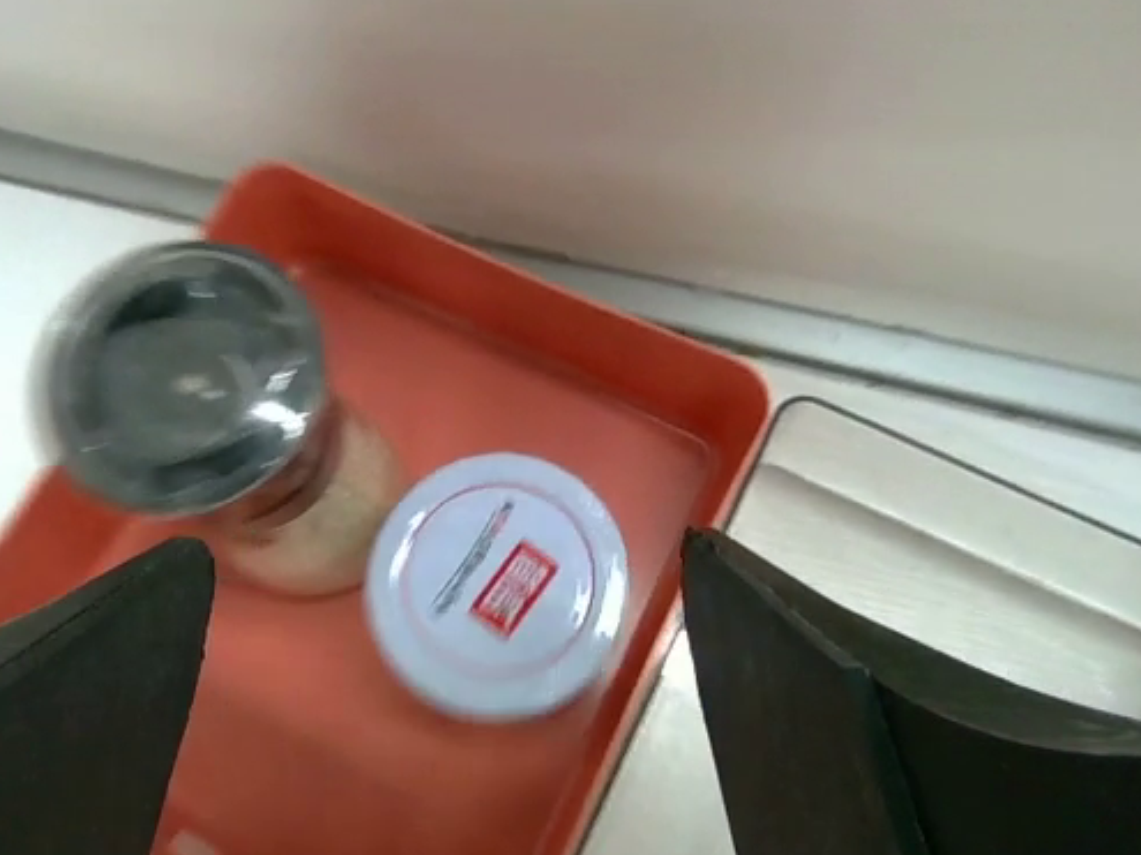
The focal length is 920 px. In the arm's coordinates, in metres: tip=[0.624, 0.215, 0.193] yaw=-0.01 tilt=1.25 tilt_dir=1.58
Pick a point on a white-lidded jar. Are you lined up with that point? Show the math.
White-lidded jar: at (496, 584)
Going straight down, the gripper lands at: (473, 618)
Offset right in the picture ≈ 0.005 m
Offset up in the picture ≈ 0.007 m
Picture right, in the arm's axes = (cos(yaw), sin(yaw)) = (cos(-0.01), sin(-0.01)) = (1.000, -0.010)
Picture up, in the arm's axes = (-sin(yaw), cos(yaw)) = (0.010, 1.000)
Move = offset right × picture right + offset up × picture up = 0.005 × (1.000, -0.010) + 0.007 × (0.010, 1.000) = (0.005, 0.007) m
New position = tip + move = (0.624, 0.215) + (0.005, 0.007) = (0.629, 0.222) m
Length of the move = √(0.005² + 0.007²) = 0.009 m
Lined up (within 0.02 m)? 0.009 < 0.02, so yes
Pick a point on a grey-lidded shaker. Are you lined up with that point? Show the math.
Grey-lidded shaker: at (185, 395)
Going straight down, the gripper lands at: (473, 618)
Offset right in the picture ≈ -0.057 m
Offset up in the picture ≈ 0.040 m
Picture right, in the arm's axes = (cos(yaw), sin(yaw)) = (cos(-0.01), sin(-0.01)) = (1.000, -0.010)
Picture up, in the arm's axes = (-sin(yaw), cos(yaw)) = (0.010, 1.000)
Move = offset right × picture right + offset up × picture up = -0.057 × (1.000, -0.010) + 0.040 × (0.010, 1.000) = (-0.057, 0.041) m
New position = tip + move = (0.624, 0.215) + (-0.057, 0.041) = (0.567, 0.256) m
Length of the move = √((-0.057)² + 0.041²) = 0.070 m
Lined up (within 0.02 m)? 0.070 ≥ 0.02, so no
